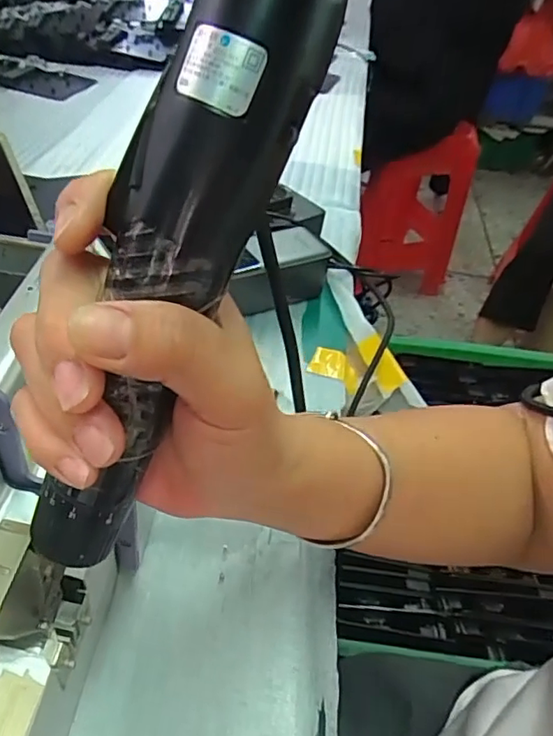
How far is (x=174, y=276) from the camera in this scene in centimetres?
15.7

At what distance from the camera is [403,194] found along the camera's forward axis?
67.09 inches

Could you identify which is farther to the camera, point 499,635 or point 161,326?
point 499,635

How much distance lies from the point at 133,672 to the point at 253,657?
0.07m

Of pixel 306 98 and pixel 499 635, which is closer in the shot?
pixel 306 98

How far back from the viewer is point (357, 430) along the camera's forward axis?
0.27m

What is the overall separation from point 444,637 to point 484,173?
2.30 meters

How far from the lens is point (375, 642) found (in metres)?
0.56

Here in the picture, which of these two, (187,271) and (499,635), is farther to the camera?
(499,635)

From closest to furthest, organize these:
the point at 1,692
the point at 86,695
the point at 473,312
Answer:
the point at 1,692, the point at 86,695, the point at 473,312

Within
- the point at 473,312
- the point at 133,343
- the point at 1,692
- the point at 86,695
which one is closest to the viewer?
the point at 133,343

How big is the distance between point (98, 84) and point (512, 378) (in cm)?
81.9

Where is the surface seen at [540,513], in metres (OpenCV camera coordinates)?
(0.143, 0.082, 0.336)

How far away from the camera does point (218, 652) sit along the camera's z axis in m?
0.30

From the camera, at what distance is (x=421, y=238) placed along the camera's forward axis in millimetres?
1858

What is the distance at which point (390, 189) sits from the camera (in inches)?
65.72

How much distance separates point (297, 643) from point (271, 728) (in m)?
0.04

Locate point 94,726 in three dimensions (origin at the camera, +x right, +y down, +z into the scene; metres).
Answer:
(-0.091, 0.177, 0.258)

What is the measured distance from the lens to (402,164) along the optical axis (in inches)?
62.90

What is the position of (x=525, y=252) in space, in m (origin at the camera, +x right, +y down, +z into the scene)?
(0.530, -0.252, 1.349)

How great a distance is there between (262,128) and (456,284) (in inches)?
75.41

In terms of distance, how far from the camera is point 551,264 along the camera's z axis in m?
1.36

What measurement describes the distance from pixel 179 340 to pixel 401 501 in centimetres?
17.0
